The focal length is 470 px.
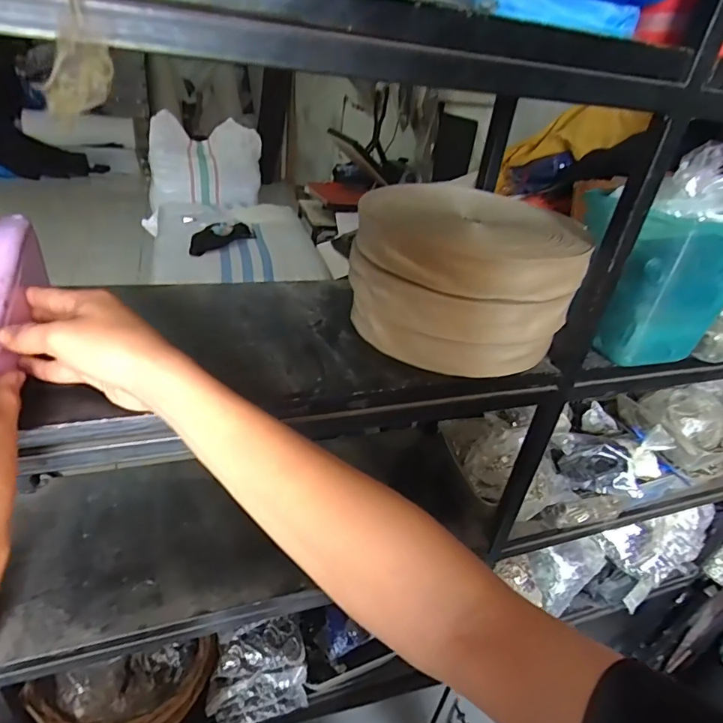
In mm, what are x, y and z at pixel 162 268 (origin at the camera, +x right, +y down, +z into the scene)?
(-980, -456, 2336)

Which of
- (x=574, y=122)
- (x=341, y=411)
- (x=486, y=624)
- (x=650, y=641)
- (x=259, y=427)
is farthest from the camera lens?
(x=574, y=122)

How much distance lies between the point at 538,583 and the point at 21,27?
90.3 centimetres

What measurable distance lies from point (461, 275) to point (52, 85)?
0.285 m

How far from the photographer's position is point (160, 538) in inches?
22.56

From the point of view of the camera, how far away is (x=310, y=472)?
28.2 centimetres

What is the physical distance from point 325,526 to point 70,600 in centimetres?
39.0

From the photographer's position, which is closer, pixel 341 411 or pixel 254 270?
pixel 341 411

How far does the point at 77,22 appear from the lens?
8.49 inches

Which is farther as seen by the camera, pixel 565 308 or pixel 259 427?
pixel 565 308

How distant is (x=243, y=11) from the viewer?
23.7cm

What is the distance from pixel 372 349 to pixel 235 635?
0.424m

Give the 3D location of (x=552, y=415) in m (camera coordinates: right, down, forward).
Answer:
(0.204, 0.057, 0.507)

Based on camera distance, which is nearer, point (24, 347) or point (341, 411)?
point (24, 347)

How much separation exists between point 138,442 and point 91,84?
236 millimetres

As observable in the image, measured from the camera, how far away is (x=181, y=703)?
56.2 cm

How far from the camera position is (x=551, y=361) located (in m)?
0.484

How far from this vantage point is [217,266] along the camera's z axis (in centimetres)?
231.4

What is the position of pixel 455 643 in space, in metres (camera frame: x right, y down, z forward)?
(0.048, 0.145, 0.243)

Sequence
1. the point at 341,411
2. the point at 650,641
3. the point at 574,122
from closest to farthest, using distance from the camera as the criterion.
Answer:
the point at 341,411
the point at 650,641
the point at 574,122

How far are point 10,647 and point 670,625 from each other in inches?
48.56

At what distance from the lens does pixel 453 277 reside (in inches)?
15.29

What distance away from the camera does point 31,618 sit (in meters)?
0.474
